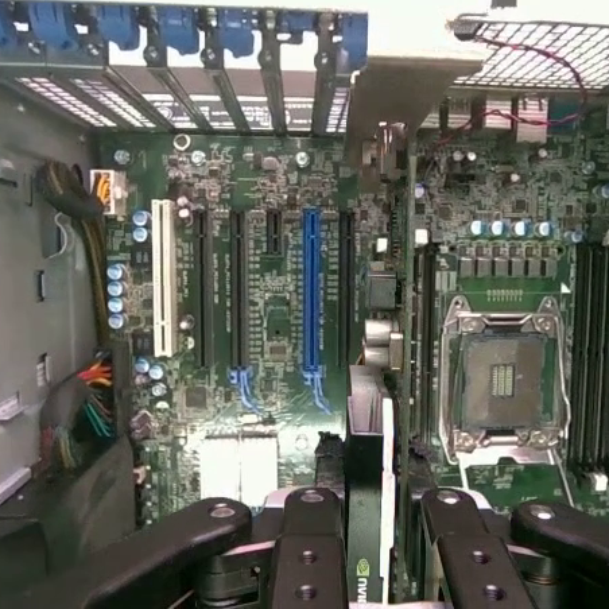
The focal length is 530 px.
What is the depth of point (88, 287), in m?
0.290
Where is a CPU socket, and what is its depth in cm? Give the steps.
Pixel: (503, 400)
Edges: (503, 313), (503, 458)
Span in the image = 458 − 313 = 145 px
Real span ≈ 8.7 cm
Distance = focal length × real span / span in the image = 530 × 8.7 / 145 = 31.8 cm
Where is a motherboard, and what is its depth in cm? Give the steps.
Pixel: (258, 258)
Edges: (110, 328), (575, 322)
Span in the image = √((575 − 110)² + (328 − 322)²) = 465 px
Real span ≈ 27.3 cm
Distance = focal length × real span / span in the image = 530 × 27.3 / 465 = 31.1 cm
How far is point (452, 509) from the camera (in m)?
0.102
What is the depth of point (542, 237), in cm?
31.7
